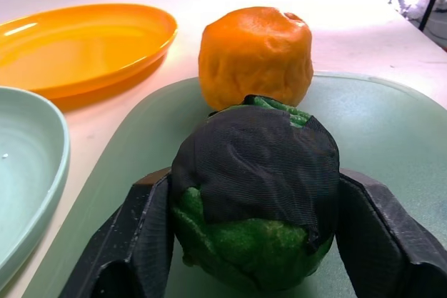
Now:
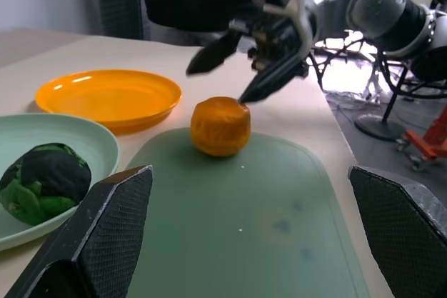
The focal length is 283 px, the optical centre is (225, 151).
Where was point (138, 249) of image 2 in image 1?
on the gripper
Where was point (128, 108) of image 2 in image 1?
[97, 61]
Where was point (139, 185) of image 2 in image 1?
on the gripper
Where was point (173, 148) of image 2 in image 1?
[176, 116]
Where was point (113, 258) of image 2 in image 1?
on the gripper
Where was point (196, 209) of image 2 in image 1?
hidden
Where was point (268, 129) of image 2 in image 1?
[325, 62]
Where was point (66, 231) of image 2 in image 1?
on the gripper
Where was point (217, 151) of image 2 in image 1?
hidden
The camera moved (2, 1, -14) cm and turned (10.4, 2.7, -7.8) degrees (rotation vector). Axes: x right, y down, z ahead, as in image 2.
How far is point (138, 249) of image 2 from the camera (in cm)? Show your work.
Match in image 1: it moves with the camera, so can't triangulate
Depth by eye ≈ 8.4 cm
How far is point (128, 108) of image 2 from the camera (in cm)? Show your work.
Match in image 1: (97, 61)
Lens distortion: small
With the camera's turn undone = (97, 61) rotated by (-10.4, -2.7, 7.8) degrees = (97, 97)
Parallax in x = 97 - 128 = -31 px
Pixels from centre = 97 - 225 = -128 px
Depth = (focal length · move right - pixels from centre · move ahead) / parallax = (283 · 2 - (-128) · (-14)) / (-31) = (566 - 1792) / (-31) = -1226 / (-31) = 39.5 cm
